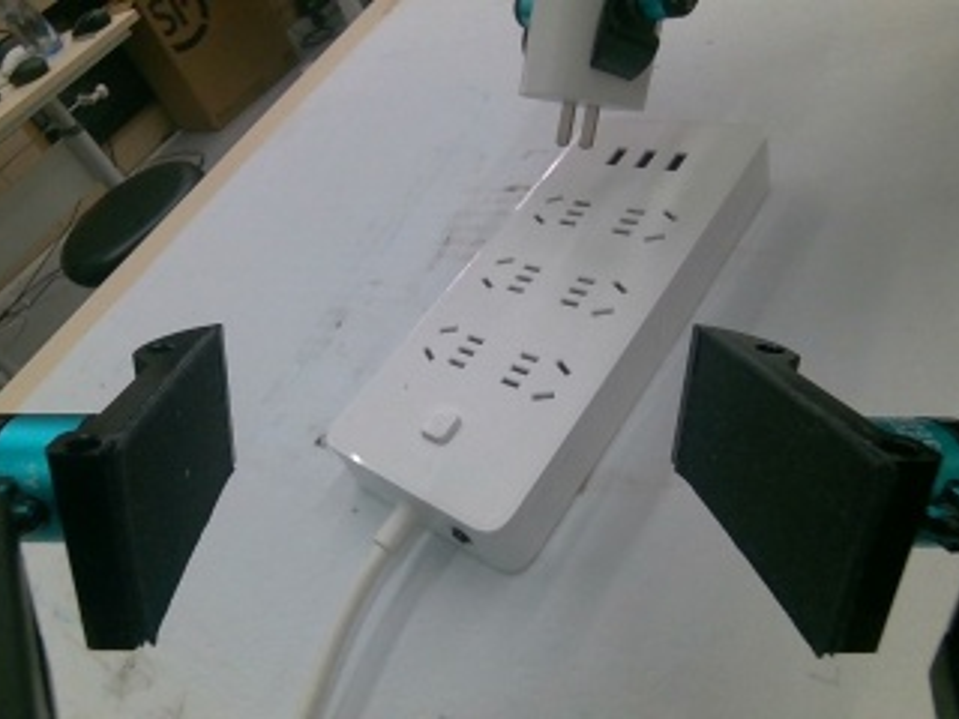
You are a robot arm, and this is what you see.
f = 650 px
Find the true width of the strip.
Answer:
9.1 cm.
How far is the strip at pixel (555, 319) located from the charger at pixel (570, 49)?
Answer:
9.5 cm.
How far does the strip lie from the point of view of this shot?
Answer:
24.8 cm.
